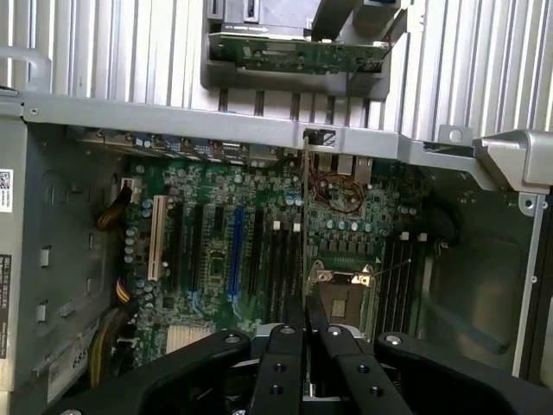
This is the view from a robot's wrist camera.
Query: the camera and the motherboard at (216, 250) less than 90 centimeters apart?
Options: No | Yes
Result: Yes
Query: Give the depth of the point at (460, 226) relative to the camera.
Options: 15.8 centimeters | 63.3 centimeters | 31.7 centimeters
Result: 31.7 centimeters
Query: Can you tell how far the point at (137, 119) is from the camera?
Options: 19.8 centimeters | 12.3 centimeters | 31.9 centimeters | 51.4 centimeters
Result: 19.8 centimeters
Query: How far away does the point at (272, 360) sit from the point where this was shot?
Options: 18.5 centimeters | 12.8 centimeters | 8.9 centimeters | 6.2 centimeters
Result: 8.9 centimeters
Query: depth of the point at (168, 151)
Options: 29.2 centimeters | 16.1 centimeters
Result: 29.2 centimeters
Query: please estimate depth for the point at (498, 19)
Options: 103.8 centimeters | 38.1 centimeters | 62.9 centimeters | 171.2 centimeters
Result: 38.1 centimeters
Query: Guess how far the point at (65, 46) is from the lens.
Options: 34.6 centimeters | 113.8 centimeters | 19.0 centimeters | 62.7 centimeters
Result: 34.6 centimeters
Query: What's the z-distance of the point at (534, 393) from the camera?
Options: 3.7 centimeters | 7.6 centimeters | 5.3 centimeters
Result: 7.6 centimeters
